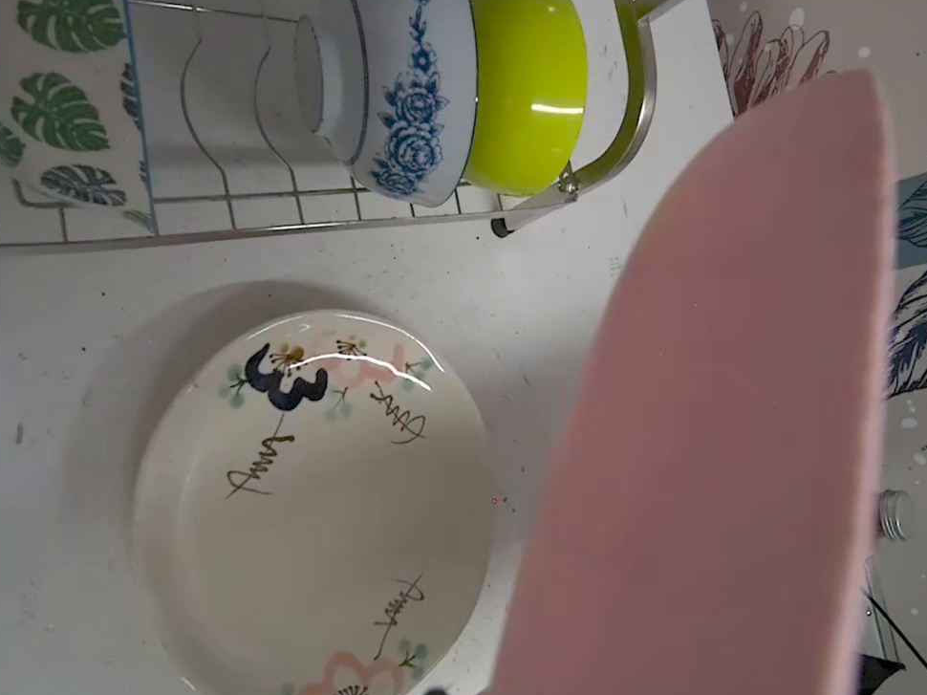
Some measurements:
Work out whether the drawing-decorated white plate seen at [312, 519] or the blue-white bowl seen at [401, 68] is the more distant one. I think the drawing-decorated white plate.
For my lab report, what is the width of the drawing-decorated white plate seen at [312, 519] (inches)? I'd put it at 7.7 in.
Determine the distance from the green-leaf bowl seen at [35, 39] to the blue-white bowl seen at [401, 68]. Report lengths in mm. 126 mm
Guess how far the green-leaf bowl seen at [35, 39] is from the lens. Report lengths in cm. Around 18.4 cm.
